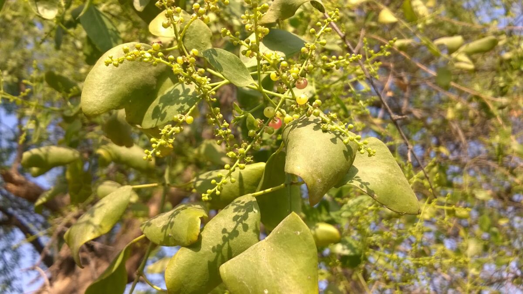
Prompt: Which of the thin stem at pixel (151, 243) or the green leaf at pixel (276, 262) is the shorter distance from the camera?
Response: The green leaf.

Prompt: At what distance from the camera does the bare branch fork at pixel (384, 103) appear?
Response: 477 mm.

